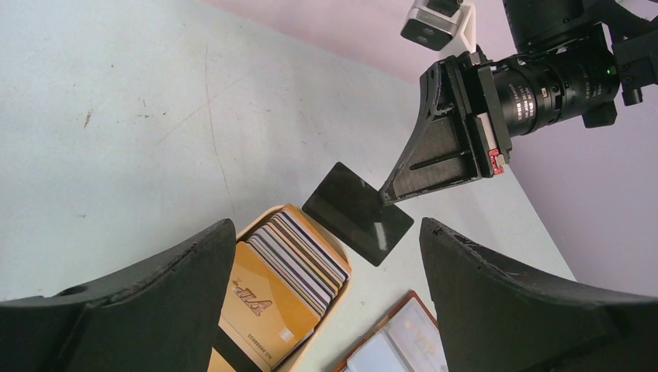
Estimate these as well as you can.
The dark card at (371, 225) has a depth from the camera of 28.9cm.
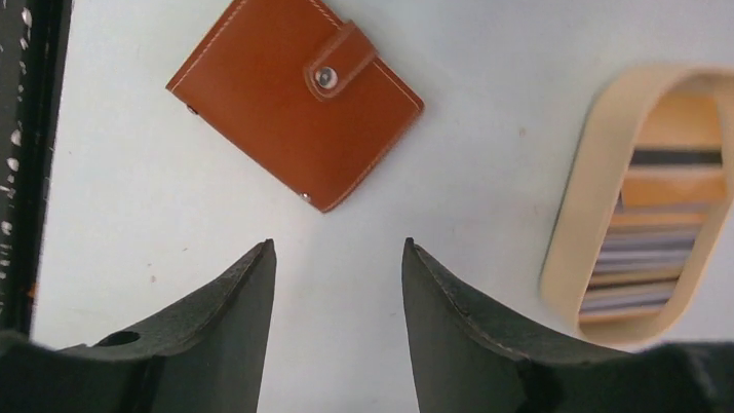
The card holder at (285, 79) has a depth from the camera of 20.7cm.
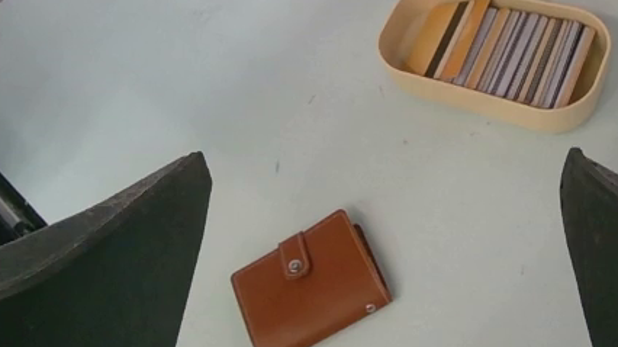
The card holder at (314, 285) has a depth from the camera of 46.5cm.
